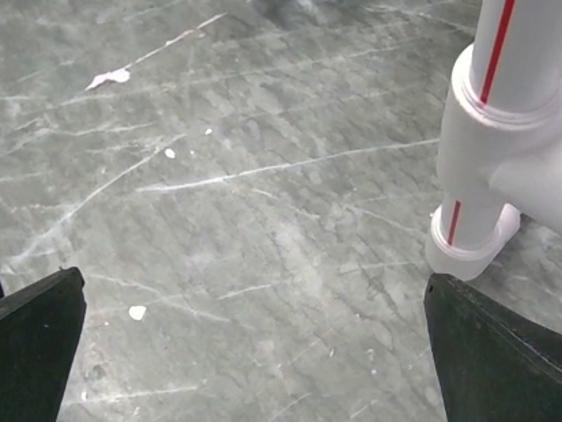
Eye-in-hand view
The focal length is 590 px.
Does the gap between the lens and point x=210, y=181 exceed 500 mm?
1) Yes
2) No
2
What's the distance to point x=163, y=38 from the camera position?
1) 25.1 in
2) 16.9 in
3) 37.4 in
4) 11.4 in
2
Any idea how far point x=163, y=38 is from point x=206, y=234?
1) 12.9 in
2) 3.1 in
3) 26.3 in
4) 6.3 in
4
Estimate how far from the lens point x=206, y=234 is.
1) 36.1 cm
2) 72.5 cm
1
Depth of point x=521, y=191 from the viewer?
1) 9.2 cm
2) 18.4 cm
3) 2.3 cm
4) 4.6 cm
2
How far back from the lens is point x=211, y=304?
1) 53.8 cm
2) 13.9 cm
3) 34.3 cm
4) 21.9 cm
3
